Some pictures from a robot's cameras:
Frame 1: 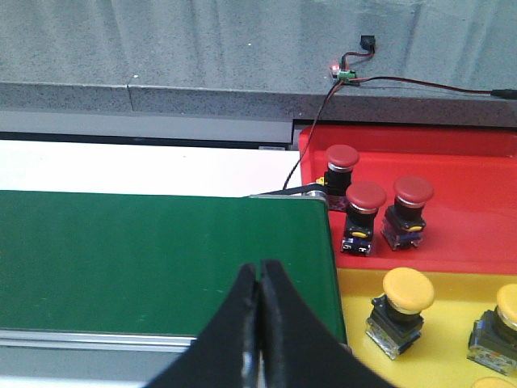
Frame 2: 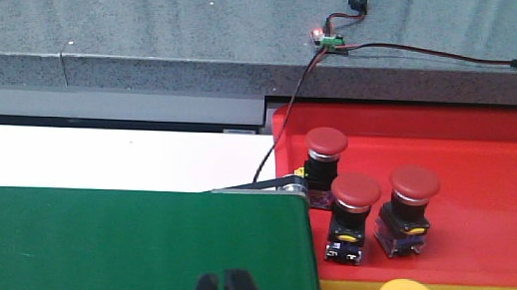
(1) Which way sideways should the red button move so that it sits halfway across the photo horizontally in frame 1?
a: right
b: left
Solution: b: left
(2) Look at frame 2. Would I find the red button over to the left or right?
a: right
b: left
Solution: a: right
